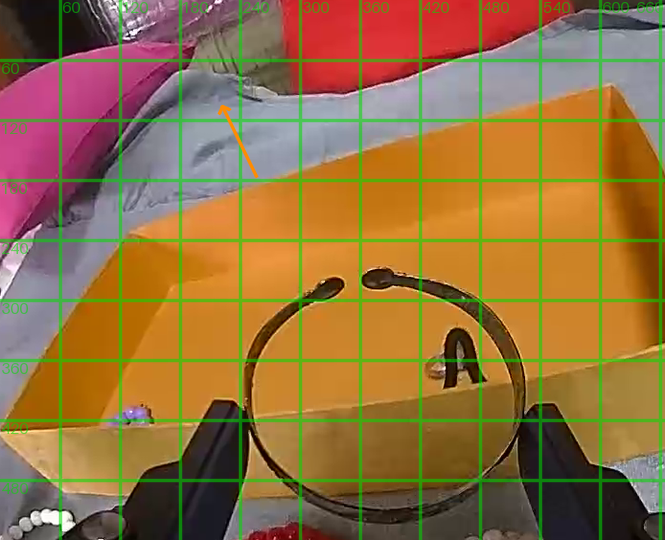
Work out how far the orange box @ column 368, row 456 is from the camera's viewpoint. Approximately 21.7 cm.
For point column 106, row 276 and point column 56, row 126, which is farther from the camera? Point column 56, row 126.
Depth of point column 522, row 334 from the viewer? Approximately 26.7 cm.
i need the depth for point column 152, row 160 Approximately 64.4 cm.
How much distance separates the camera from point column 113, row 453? Approximately 26.8 cm.
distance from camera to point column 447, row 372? Approximately 25.5 cm.
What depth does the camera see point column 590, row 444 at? Approximately 19.0 cm.
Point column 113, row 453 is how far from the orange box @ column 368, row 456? Approximately 13.4 cm.
